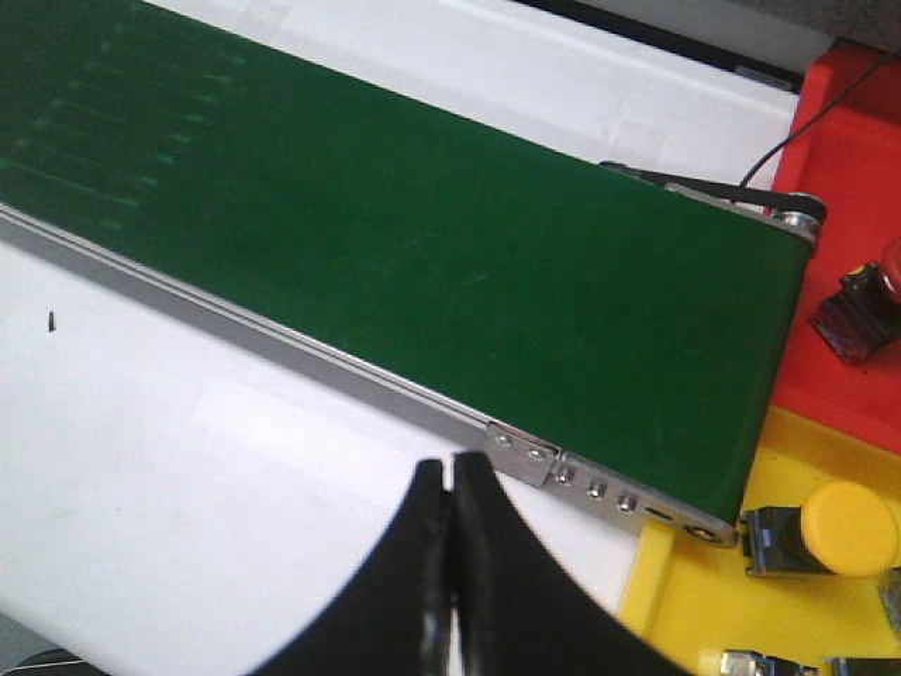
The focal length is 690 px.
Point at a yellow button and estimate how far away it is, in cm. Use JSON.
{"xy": [849, 528], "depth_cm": 27.6}
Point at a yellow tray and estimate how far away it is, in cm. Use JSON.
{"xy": [693, 602], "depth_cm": 33.6}
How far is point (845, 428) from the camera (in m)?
0.339
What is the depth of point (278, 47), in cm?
48.5
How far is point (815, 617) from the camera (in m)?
0.333
